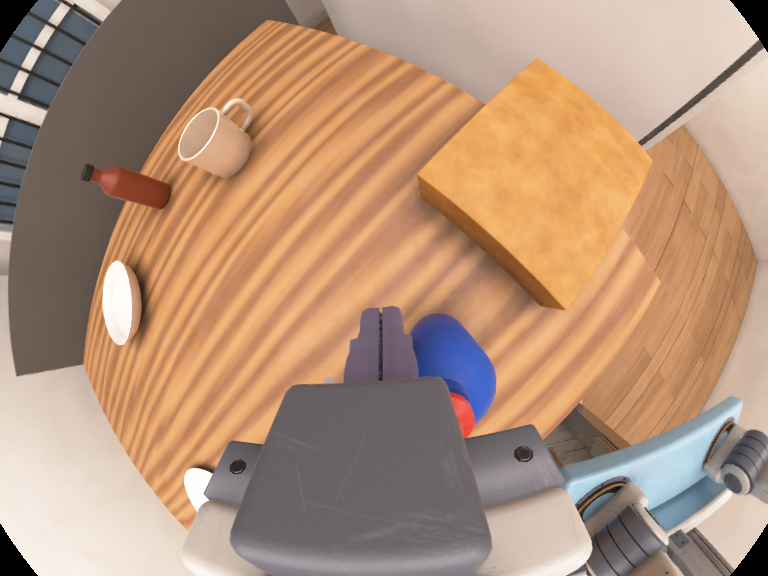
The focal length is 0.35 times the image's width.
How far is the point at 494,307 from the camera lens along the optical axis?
0.987 ft

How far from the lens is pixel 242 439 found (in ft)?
1.20

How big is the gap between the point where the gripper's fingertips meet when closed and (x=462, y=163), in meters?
0.18

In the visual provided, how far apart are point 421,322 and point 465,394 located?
0.461ft

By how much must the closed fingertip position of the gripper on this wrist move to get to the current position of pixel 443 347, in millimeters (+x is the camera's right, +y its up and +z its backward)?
(36, -15, 15)

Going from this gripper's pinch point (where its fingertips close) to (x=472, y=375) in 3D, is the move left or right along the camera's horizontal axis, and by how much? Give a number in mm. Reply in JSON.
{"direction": "right", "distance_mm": 51}

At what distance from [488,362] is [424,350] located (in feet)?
0.13

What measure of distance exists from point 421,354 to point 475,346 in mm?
34

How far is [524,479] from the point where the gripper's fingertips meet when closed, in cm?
13.1

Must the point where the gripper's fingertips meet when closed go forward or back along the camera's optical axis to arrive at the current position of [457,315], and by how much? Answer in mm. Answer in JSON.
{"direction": "forward", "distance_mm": 141}

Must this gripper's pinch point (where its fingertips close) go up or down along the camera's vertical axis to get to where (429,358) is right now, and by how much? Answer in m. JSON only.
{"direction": "down", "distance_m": 0.021}

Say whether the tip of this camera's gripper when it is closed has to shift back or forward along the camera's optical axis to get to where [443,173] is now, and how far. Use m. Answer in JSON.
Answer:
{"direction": "forward", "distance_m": 0.076}

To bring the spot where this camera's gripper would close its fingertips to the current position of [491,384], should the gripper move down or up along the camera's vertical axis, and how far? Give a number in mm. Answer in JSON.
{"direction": "down", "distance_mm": 39}

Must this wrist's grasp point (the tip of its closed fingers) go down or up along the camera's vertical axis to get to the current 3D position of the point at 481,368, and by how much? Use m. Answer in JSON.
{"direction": "down", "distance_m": 0.028}

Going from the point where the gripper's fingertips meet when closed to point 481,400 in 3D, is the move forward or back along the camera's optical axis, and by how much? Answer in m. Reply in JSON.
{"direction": "back", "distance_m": 0.026}

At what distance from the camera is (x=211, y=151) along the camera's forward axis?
0.955 ft

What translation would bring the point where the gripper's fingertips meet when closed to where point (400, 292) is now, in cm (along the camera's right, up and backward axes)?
(2.1, 1.4, -15.3)

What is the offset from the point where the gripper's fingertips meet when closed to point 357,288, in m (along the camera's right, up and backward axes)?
(-0.031, 0.019, -0.163)

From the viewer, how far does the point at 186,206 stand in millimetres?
390

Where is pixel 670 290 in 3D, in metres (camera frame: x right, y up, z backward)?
(1.853, -0.016, -1.050)
